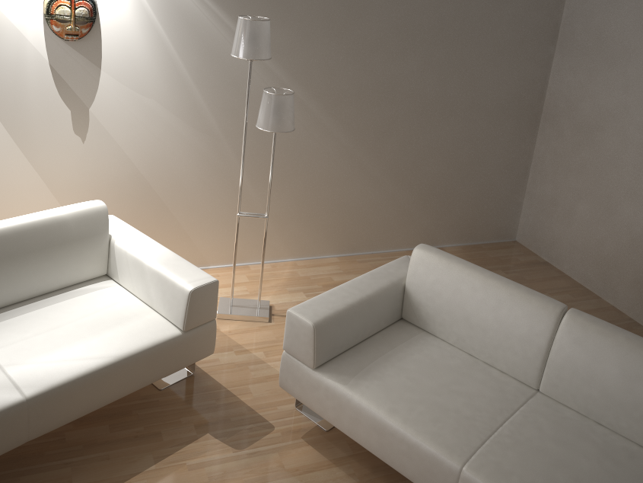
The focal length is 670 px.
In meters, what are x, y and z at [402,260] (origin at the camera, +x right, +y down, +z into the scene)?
(0.40, 0.09, 3.40)

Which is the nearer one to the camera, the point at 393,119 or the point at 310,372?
the point at 310,372

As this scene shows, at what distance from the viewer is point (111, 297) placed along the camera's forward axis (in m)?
3.13

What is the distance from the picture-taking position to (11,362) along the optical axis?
8.64 feet

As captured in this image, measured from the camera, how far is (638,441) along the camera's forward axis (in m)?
2.64

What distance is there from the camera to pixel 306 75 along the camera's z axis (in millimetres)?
3998

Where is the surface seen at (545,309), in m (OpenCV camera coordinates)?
(0.92, 0.27, 2.83)

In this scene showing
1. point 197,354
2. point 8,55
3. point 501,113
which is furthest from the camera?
point 501,113

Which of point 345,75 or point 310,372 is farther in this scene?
point 345,75

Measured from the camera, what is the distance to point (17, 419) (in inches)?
98.0

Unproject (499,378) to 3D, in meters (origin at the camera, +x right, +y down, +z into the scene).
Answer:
(0.74, 0.56, 2.92)

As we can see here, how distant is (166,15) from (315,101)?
107cm

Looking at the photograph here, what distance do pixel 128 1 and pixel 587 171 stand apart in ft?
10.4

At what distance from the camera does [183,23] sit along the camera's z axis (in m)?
3.57

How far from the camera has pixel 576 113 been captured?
4565mm

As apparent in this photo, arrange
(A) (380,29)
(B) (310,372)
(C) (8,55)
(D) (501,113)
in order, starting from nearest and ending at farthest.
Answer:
1. (B) (310,372)
2. (C) (8,55)
3. (A) (380,29)
4. (D) (501,113)

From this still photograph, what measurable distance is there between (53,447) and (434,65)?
3089mm

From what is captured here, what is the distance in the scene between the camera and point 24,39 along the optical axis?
10.8 feet

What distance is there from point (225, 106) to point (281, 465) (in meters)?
2.00

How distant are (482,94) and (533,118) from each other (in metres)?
0.52

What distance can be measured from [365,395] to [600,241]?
2525 mm

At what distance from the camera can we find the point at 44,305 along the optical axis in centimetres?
300

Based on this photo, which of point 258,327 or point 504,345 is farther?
point 258,327
